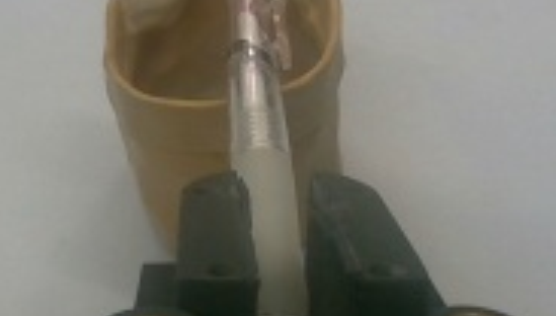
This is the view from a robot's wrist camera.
<question>Which object, point [372, 7] or point [472, 211], has more distance to the camera?
(a) point [472, 211]
(b) point [372, 7]</question>
<answer>(b)</answer>
<question>How far back from the lens is point [31, 53]?
(a) 118 cm
(b) 235 cm
(c) 30 cm
(d) 59 cm</question>
<answer>(c)</answer>
<question>Give the depth of point [390, 77] relative to the camera.
(a) 12 cm
(b) 28 cm
(c) 19 cm
(d) 42 cm</question>
<answer>(b)</answer>
